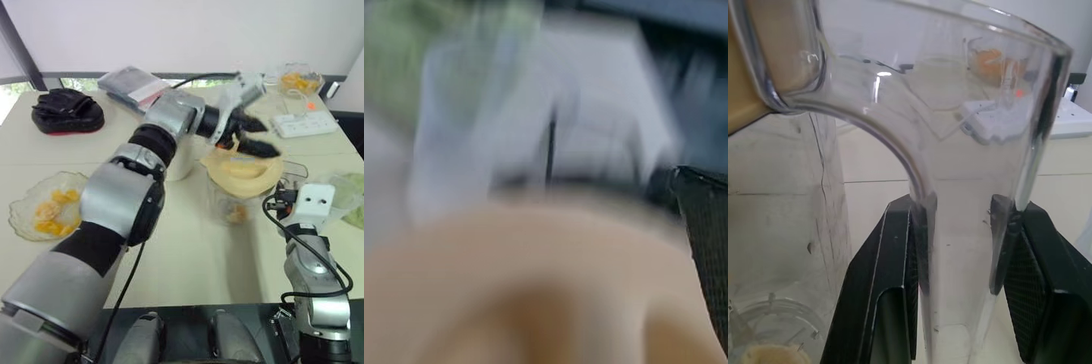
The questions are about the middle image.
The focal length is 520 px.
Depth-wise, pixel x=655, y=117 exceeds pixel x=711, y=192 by 0.430 meters.
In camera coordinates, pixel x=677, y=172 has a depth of 0.110 meters.
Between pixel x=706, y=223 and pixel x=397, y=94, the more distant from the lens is pixel x=397, y=94.
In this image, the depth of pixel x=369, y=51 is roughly 0.396 meters.
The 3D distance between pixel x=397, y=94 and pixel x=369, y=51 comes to 0.047 meters.
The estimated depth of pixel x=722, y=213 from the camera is 0.091 meters.
